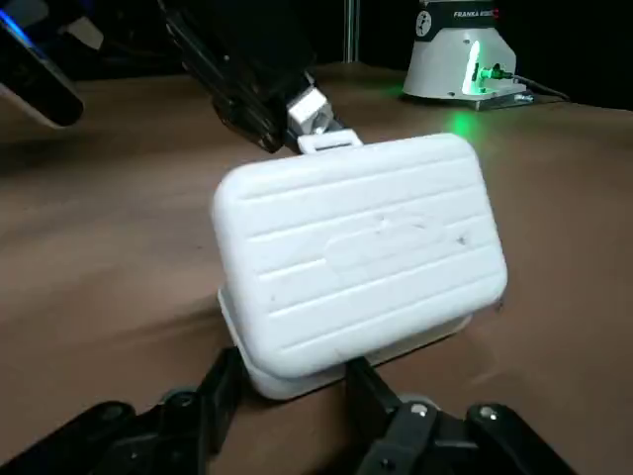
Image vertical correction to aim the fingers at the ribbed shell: Up
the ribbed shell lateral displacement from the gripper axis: Right by 2 cm
